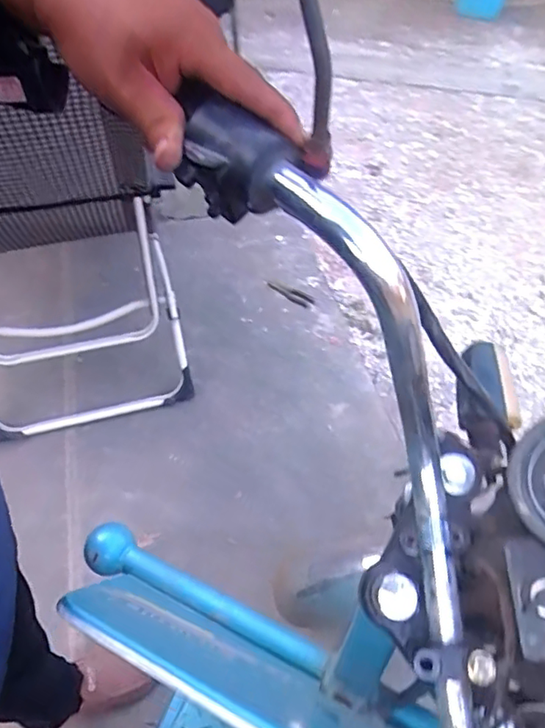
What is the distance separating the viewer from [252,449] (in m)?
1.406

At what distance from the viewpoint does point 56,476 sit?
134.4 cm

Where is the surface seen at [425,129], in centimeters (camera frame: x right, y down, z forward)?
(66.5, -101.8, 241.6)

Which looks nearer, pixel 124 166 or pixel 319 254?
pixel 124 166

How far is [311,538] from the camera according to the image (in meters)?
1.193

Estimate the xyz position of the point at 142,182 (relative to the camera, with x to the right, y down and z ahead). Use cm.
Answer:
(-26.7, -37.3, 114.8)

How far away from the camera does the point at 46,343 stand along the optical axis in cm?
141.1

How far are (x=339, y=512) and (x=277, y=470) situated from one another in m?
0.198

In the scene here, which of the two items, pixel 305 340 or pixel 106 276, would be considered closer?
pixel 305 340

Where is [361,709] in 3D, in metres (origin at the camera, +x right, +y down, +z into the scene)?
(0.080, 0.310, 0.501)

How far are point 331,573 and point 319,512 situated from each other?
0.392 meters

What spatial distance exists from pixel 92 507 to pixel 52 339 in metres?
0.432

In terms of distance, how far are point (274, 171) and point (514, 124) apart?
241.2 cm

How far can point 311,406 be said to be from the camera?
1470mm

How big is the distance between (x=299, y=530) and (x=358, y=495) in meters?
0.167

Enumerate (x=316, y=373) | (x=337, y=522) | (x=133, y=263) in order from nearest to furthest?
(x=337, y=522) → (x=316, y=373) → (x=133, y=263)

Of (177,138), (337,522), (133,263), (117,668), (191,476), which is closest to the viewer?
(177,138)

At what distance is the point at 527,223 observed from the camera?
193.3cm

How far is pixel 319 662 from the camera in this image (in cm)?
55.4

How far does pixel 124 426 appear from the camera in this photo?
1437 mm

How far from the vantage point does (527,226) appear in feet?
6.324

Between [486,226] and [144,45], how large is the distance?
1.835 m

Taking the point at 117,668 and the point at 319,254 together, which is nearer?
the point at 117,668
